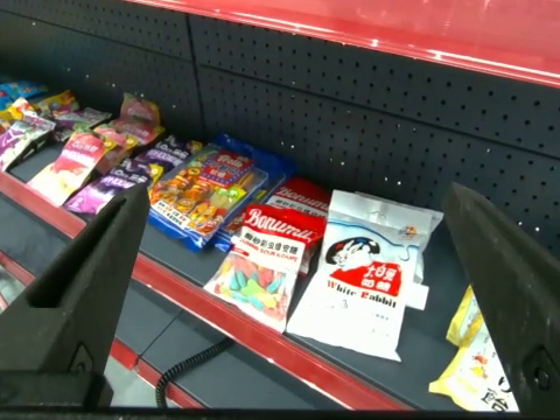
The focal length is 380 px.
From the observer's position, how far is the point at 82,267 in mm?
89

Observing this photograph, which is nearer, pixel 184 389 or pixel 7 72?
pixel 184 389

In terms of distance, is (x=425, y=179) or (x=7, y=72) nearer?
(x=425, y=179)

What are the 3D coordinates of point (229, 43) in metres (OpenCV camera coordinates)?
(-0.083, -0.271, 0.626)

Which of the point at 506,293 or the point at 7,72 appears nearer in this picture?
the point at 506,293

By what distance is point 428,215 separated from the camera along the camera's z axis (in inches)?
21.56

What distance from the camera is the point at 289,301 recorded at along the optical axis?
51.1cm

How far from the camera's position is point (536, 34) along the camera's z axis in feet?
0.532

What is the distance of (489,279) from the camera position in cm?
10.5

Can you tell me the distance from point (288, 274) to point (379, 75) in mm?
302

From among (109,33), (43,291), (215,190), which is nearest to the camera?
(43,291)

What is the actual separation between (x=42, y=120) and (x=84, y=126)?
0.272 ft

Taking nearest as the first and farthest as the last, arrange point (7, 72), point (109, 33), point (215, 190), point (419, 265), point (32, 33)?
point (419, 265) → point (215, 190) → point (109, 33) → point (32, 33) → point (7, 72)

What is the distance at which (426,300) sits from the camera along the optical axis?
1.733ft

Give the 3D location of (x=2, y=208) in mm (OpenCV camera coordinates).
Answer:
(-910, -5, 1229)

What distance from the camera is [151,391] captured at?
0.870 m

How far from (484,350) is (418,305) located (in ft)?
0.284

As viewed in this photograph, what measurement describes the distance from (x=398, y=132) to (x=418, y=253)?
7.06 inches

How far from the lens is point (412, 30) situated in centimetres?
18.3

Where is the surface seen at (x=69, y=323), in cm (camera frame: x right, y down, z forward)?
(-4.2, 2.3, 7.5)

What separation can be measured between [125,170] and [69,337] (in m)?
0.691

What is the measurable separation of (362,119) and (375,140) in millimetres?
39

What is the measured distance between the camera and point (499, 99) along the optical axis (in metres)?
0.482
